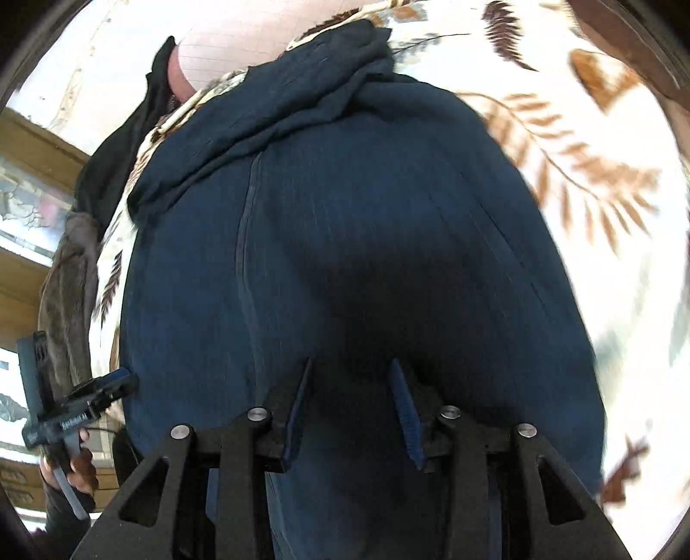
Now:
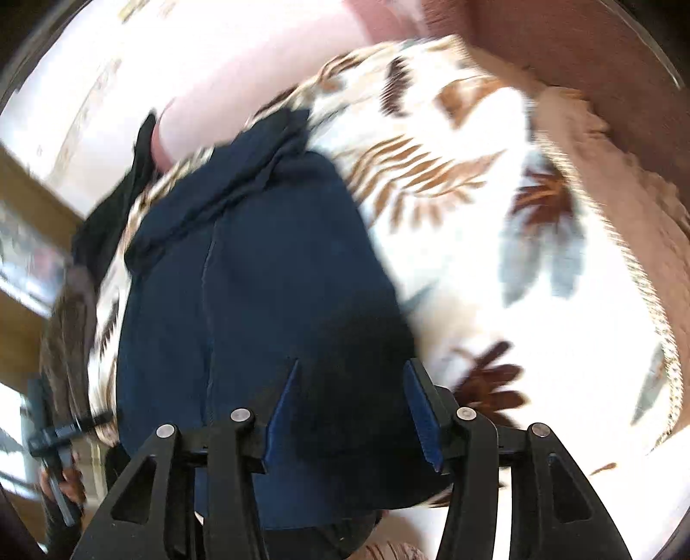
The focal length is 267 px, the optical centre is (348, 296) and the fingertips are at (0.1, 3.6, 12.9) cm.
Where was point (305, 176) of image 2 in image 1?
[411, 111]
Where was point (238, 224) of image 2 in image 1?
[292, 165]
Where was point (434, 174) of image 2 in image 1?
[596, 168]
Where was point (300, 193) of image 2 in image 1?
[405, 133]
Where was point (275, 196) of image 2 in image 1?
[356, 132]
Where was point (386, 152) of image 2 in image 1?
[524, 110]
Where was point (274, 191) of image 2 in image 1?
[353, 126]
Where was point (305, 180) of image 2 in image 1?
[411, 117]
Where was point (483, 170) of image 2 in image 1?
[643, 184]
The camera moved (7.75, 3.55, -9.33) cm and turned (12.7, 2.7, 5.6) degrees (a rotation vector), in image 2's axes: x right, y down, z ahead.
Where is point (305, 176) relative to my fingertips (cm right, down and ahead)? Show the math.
Same point in image 1: (411, 111)
Lens distortion: too large to triangulate
Estimated depth: about 29.7 cm
Right of the camera: about -5.2 cm
Down from the camera: about -14.5 cm
From the fingertips = (right, down, depth) - fingertips = (-5.2, -14.5, 29.7) - (0.1, 3.6, 12.9) = (-5.3, -18.1, 16.8) cm
Between the fingers? no
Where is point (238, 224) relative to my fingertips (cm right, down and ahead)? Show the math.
Same point in image 1: (292, 165)
Lens distortion: too large to triangulate
Estimated depth: about 30.4 cm
Right of the camera: about -13.7 cm
Down from the camera: about -8.9 cm
From the fingertips = (right, down, depth) - fingertips = (-13.7, -8.9, 30.4) - (0.1, 3.6, 12.9) = (-13.8, -12.5, 17.5) cm
Between the fingers? no
